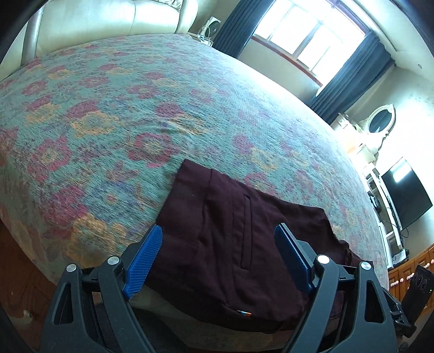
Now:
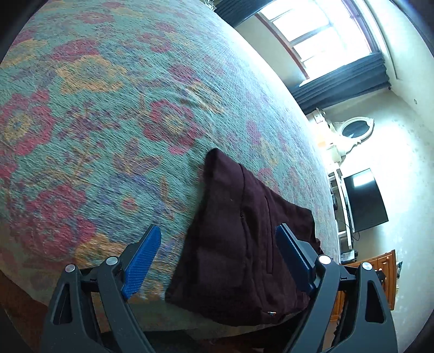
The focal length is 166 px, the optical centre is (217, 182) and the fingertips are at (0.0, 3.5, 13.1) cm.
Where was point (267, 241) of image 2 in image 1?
[243, 236]
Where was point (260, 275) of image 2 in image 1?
[229, 268]
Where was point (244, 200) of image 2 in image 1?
[208, 195]
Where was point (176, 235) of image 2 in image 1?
[144, 222]
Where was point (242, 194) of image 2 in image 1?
[206, 190]
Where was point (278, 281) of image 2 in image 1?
[259, 280]
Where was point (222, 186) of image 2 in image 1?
[184, 184]
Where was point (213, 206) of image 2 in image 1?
[173, 199]
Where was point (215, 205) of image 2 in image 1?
[175, 199]
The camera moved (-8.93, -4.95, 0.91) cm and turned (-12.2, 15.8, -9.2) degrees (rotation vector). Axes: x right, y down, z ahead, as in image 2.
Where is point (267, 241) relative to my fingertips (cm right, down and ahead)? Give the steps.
Match in image 1: (243, 236)
Lens distortion: small
Corrected for the turn = (243, 236) rotated by (12.2, -15.8, 9.2) degrees = (191, 199)
Parallax in x = 191 - 267 = -76 px
Pixels from centre = 191 - 217 = -26 px
Depth = (focal length · move right - pixels from centre · move ahead) / parallax = (166 · (-8.93) - (-26) · 0.91) / (-76) = (-1482.38 - (-23.66)) / (-76) = -1458.72 / (-76) = 19.2 cm
Right of the camera ≈ 6.2 cm
Down from the camera ≈ 7.4 cm
From the fingertips = (right, down, depth) - fingertips = (6.2, 7.4, 19.2) - (0.0, 3.5, 13.1) = (6.2, 3.9, 6.1) cm
Between the fingers? no
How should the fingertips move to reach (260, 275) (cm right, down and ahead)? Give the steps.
Match in image 1: (229, 268)
Lens distortion: too large to triangulate
Estimated depth ≈ 15.3 cm
Right of the camera ≈ 4.6 cm
Down from the camera ≈ 9.9 cm
From the fingertips = (right, down, depth) - fingertips = (4.6, 9.9, 15.3) - (0.0, 3.5, 13.1) = (4.6, 6.4, 2.2) cm
Between the fingers? no
